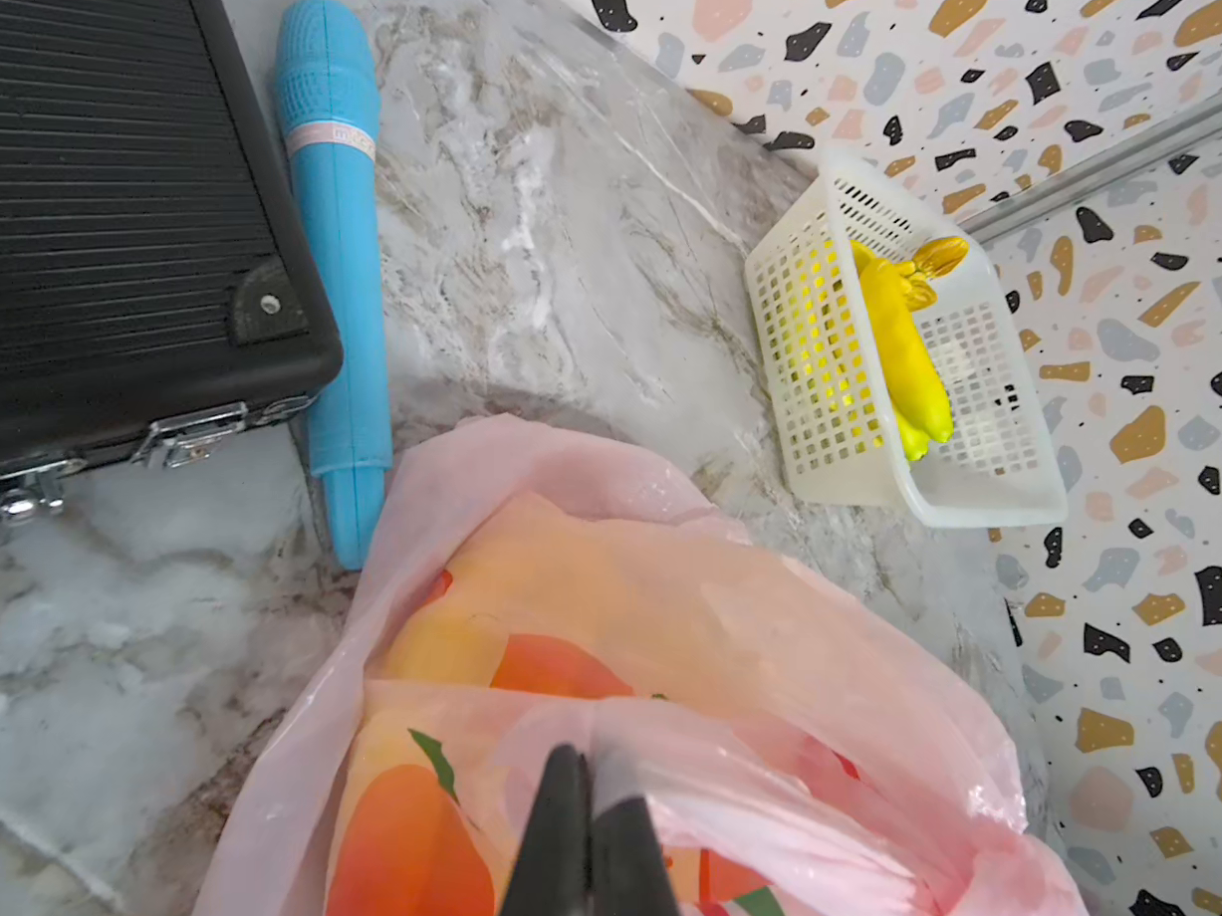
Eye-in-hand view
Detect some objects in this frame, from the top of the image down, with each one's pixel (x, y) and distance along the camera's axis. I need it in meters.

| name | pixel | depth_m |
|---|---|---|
| yellow plastic object | [891, 293] | 0.507 |
| white plastic basket | [841, 444] | 0.454 |

